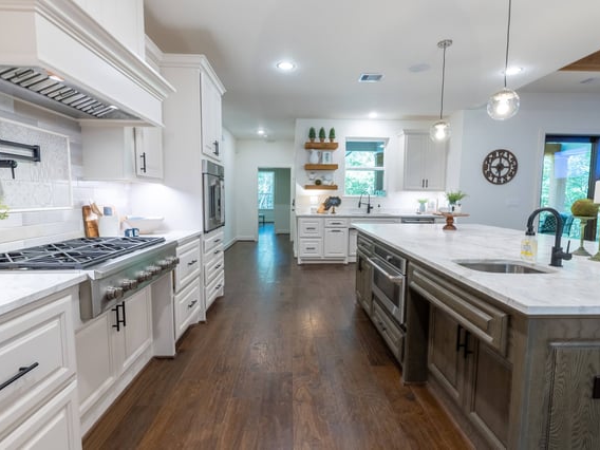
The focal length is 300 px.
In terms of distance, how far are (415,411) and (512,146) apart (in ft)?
16.5

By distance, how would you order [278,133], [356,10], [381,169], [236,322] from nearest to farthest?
[356,10] → [236,322] → [381,169] → [278,133]

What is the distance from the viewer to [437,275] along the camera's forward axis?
4.93ft

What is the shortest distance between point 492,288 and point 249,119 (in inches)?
220

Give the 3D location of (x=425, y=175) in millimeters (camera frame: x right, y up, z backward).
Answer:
(2345, 919, -5543)

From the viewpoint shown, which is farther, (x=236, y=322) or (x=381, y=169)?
(x=381, y=169)

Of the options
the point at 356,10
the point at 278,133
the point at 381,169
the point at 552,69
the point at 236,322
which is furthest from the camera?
the point at 278,133

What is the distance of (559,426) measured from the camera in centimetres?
98

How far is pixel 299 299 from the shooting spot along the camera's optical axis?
3.52 metres

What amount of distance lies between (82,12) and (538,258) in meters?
2.45

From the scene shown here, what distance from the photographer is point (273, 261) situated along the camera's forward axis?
556 centimetres

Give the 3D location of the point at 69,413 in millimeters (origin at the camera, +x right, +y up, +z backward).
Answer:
(-836, -683, -1075)

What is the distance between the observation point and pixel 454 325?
5.26ft

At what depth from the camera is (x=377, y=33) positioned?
274 cm

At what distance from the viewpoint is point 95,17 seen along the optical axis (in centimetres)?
143

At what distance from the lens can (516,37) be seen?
2.78 m

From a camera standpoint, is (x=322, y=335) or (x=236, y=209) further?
(x=236, y=209)

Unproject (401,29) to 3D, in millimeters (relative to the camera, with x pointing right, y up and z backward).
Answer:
(919, 1767, -2669)

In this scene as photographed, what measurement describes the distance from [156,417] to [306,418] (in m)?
0.84

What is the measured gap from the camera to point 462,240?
2.19 meters

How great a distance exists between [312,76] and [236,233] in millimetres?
5047

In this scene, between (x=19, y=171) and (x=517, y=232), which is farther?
(x=517, y=232)

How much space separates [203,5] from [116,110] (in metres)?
1.20
